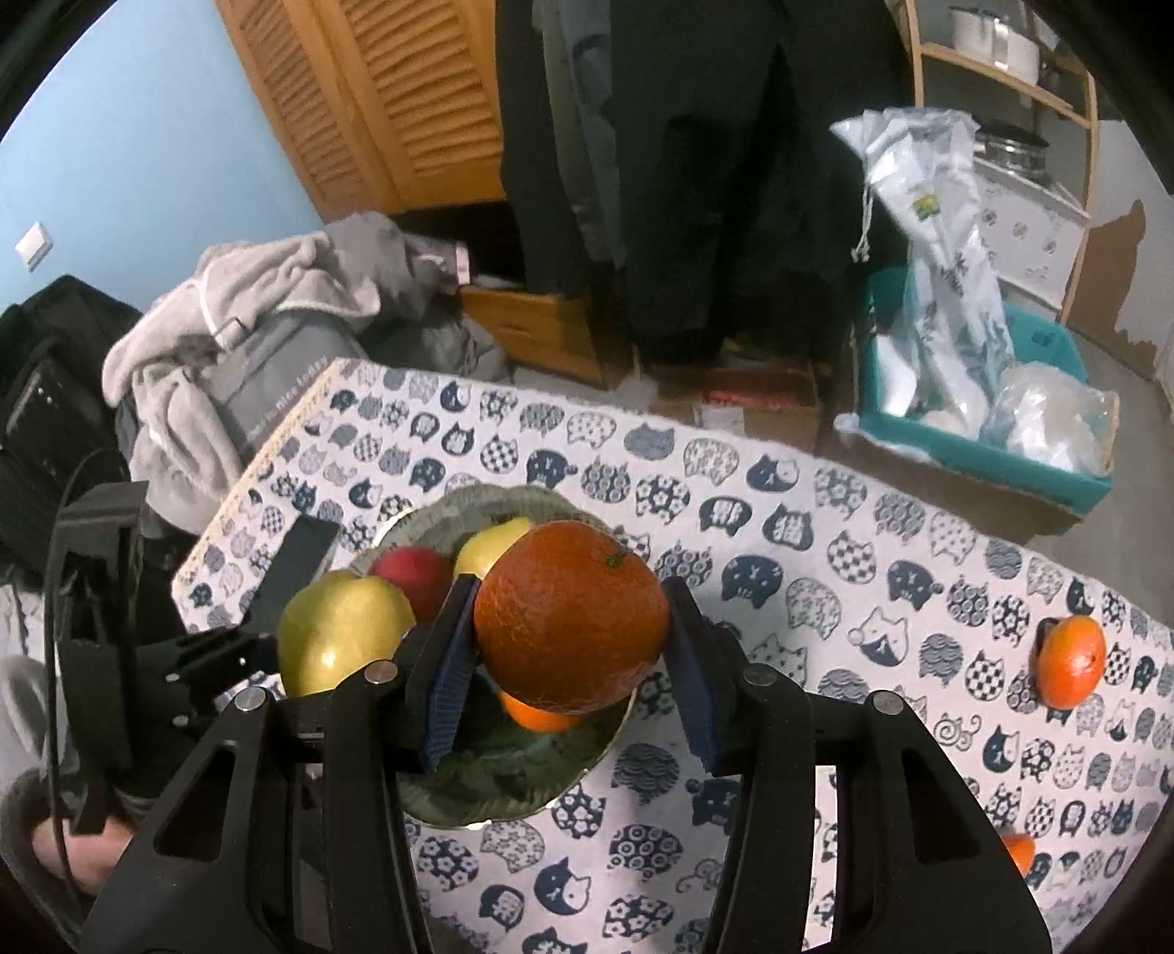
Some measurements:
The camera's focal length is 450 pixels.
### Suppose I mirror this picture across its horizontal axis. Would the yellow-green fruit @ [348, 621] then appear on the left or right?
left

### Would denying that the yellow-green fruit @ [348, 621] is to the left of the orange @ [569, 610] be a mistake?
yes

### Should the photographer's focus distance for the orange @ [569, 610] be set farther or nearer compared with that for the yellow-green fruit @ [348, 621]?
nearer

